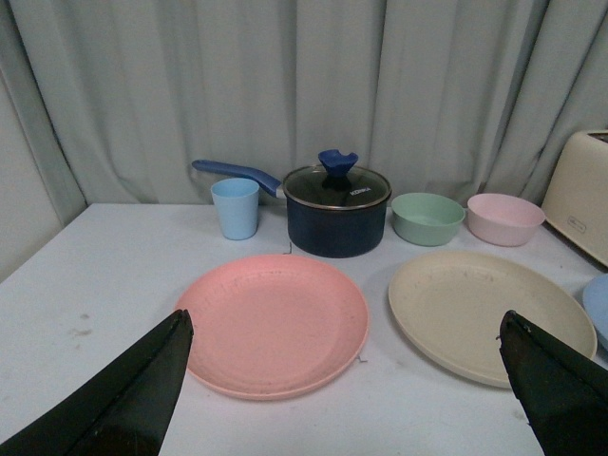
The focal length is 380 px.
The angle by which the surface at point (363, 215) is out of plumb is 7 deg.
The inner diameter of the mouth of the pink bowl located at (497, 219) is 11.3 cm.
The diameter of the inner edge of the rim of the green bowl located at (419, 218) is 10.9 cm.
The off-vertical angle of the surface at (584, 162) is 2 deg.
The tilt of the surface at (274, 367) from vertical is 89 deg.
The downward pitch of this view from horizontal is 30 deg.
